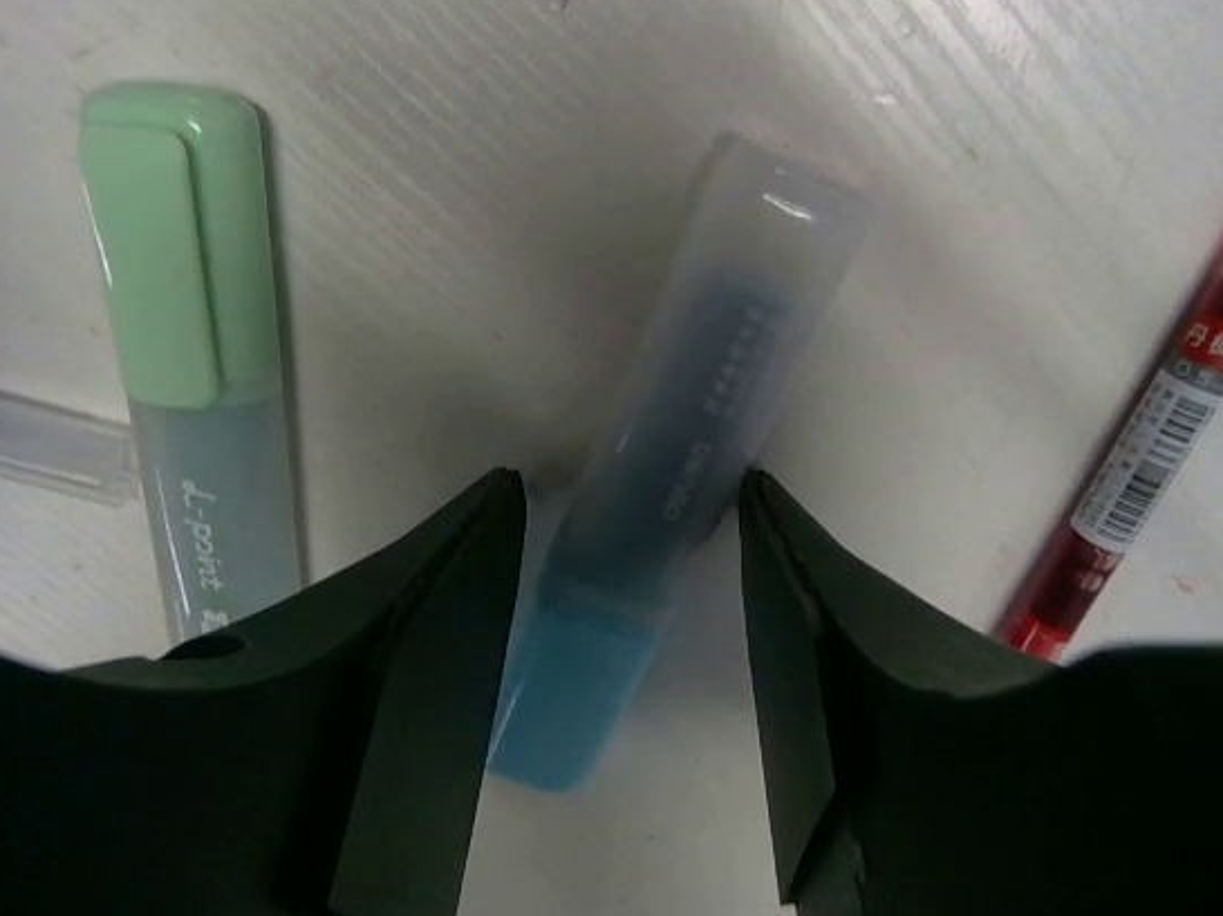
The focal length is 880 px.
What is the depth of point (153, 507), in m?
0.146
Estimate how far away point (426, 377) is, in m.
0.145
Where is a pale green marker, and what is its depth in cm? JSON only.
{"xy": [187, 359], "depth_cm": 12.9}
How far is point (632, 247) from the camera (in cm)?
13.5
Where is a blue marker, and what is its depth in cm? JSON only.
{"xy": [679, 451], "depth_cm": 14.4}
